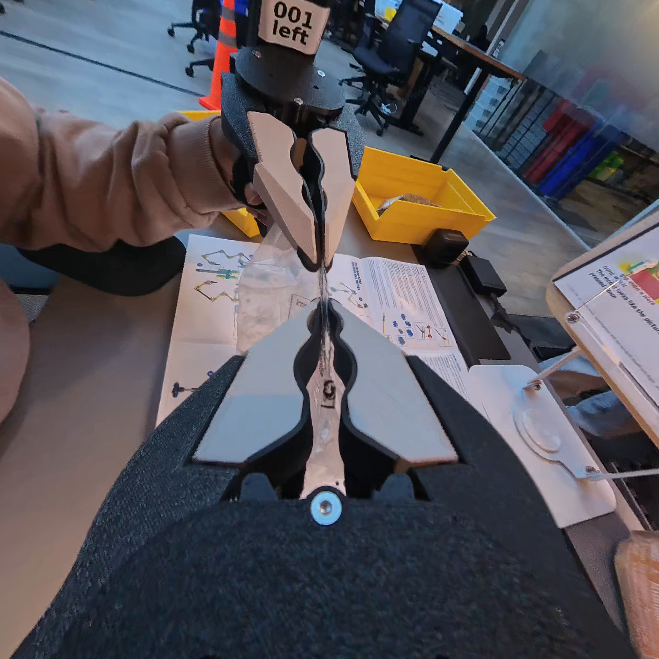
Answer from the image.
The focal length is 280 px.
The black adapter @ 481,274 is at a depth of 0.61 metres.
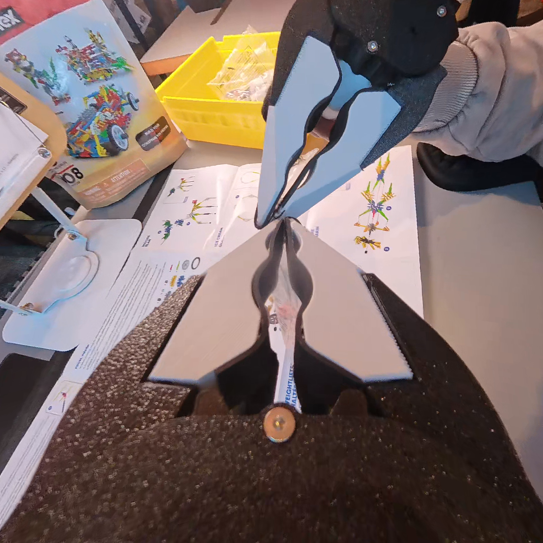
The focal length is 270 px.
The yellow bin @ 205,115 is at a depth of 0.47 metres.
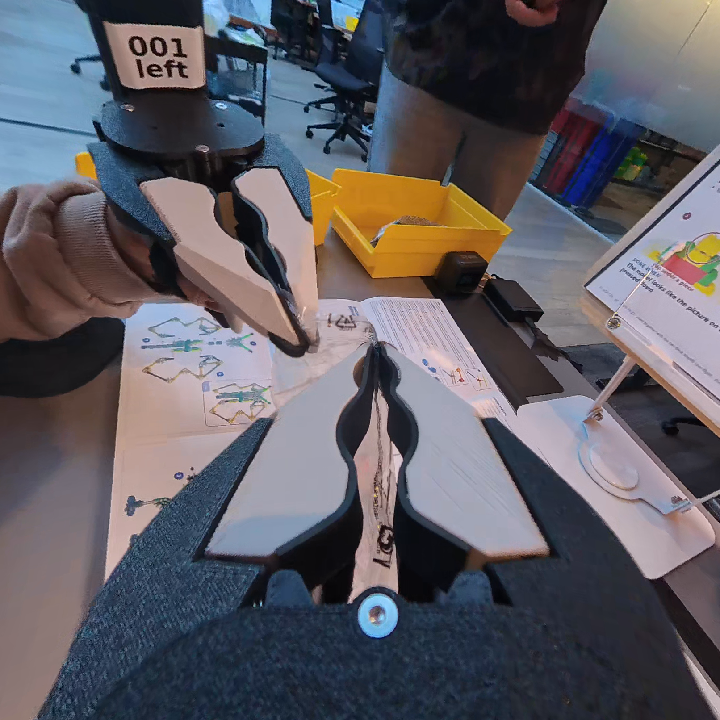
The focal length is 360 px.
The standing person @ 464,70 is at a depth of 0.71 metres.
